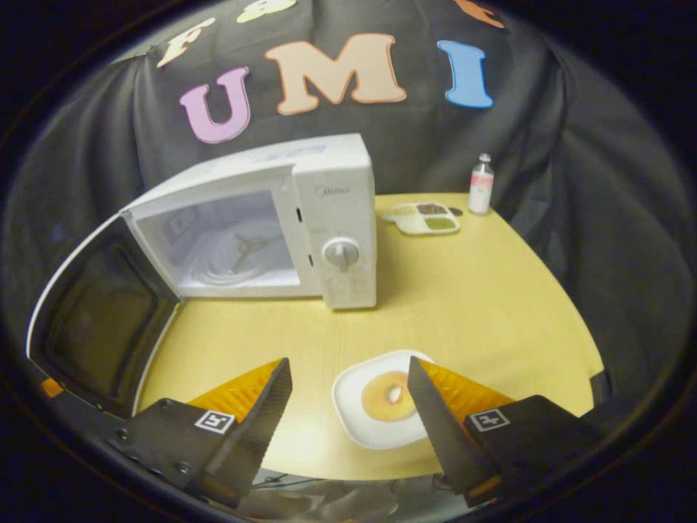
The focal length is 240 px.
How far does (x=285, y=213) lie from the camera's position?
0.925 feet

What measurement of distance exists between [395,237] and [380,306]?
0.711 feet

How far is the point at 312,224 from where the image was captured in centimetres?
25.6

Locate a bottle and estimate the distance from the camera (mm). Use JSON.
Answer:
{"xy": [481, 186], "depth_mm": 511}

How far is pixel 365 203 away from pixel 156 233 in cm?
39.5

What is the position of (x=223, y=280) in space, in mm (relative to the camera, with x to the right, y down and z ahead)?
(-238, 41, 395)

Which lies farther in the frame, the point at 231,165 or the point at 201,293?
the point at 201,293

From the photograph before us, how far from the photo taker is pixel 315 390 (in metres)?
0.259

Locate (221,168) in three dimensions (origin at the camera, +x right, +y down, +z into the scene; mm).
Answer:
(-201, -169, 300)

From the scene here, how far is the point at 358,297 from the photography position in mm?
340

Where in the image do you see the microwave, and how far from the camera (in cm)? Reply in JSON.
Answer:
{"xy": [330, 211], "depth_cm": 24.4}

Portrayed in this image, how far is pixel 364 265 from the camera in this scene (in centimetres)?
29.6

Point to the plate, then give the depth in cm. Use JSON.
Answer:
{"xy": [367, 425], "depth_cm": 20.4}

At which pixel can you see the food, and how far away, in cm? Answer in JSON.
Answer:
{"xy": [385, 396], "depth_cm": 22.6}

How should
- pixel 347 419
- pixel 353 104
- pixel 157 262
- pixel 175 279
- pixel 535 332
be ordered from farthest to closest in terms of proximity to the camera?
pixel 353 104 > pixel 175 279 > pixel 157 262 > pixel 535 332 > pixel 347 419

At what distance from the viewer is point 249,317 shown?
37.9 centimetres

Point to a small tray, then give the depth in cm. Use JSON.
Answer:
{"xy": [424, 219], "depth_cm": 55.6}

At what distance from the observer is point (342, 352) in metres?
0.305

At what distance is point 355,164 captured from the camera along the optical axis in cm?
21.1

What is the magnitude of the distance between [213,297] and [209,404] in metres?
0.405

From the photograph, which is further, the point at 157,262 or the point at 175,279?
the point at 175,279

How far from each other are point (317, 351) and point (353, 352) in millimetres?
52
